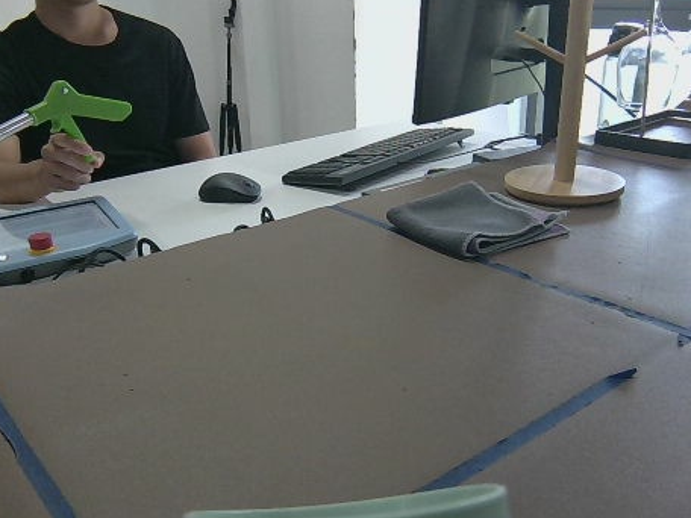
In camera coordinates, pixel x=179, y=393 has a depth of 42.9 centimetres.
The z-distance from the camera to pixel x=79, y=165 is 105.6 centimetres.
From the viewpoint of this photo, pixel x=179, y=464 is 36.4 centimetres away.
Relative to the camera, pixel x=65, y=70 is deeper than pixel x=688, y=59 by 32.8 centimetres.
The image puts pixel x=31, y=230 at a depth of 95.8 centimetres.
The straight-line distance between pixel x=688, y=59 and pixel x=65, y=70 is 110.6 centimetres.
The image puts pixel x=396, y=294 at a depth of 55.9 centimetres.
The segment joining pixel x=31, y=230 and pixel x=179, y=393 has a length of 63.7 centimetres.
